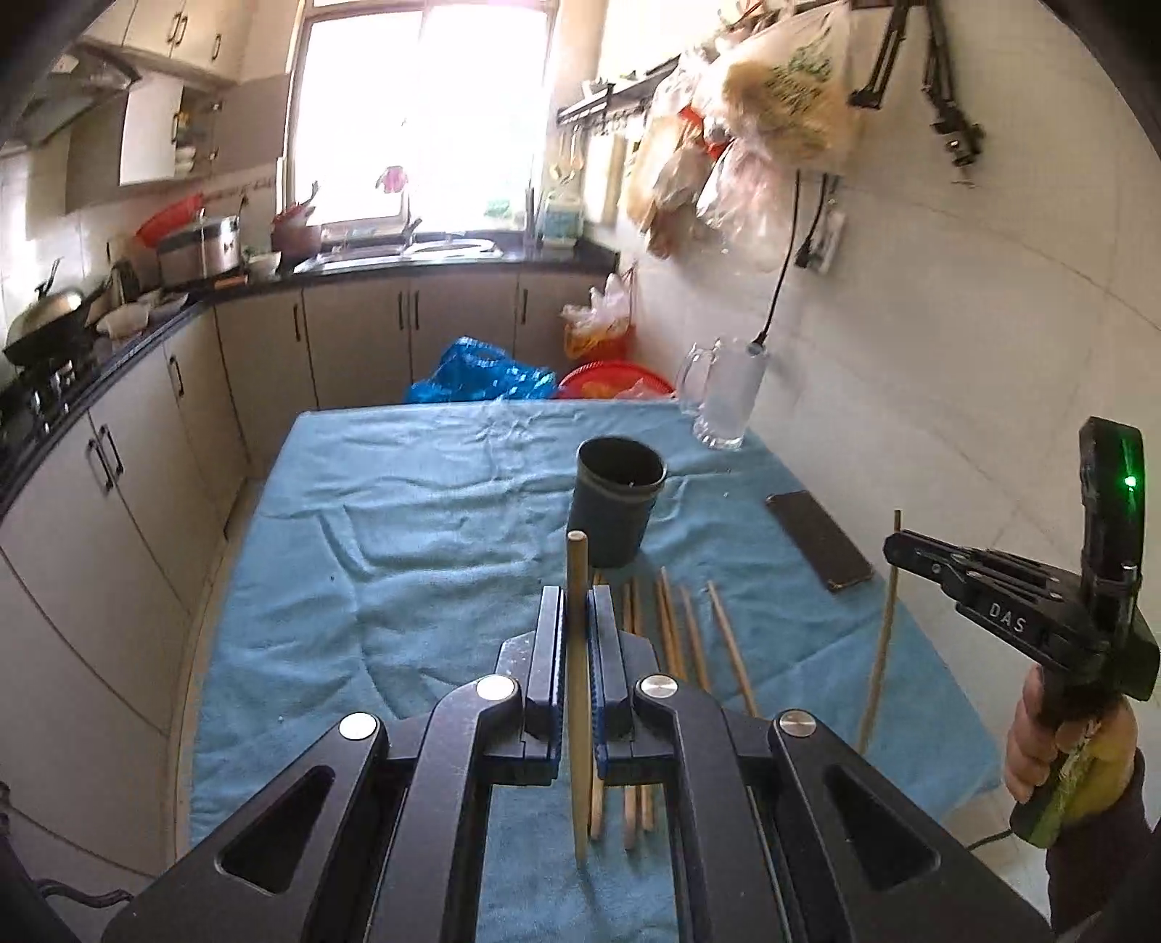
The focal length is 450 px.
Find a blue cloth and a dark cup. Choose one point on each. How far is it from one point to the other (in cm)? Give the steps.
Blue cloth: at (405, 542), depth ≈ 41.0 cm
Dark cup: at (614, 460), depth ≈ 42.2 cm
Difference in the image plane ≈ 21.8 cm
Depth difference = 42.2 − 41.0 = 1.2 cm
Total distance = √(difference in the image plane² + depth difference²) = √(21.8² + 1.2²) = 21.8 cm
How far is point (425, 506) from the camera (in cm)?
45.7
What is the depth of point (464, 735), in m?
0.063
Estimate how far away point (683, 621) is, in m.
0.380
